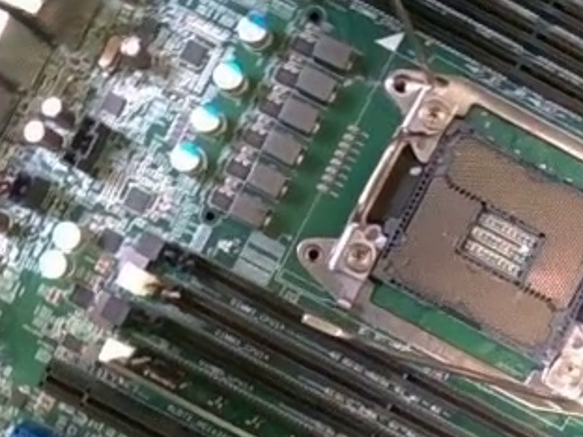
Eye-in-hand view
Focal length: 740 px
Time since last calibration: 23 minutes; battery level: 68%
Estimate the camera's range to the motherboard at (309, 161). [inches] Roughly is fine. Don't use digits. Nine inches.
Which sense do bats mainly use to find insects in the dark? Most insect-eating bats use hearing, listening for the echoes of their own calls.
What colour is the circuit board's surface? Green
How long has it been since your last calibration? It has been 23 minutes since my last calibration.
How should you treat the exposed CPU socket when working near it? Avoid touching its contacts, as they are delicate and bend easily.
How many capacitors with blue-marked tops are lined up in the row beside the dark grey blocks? Four
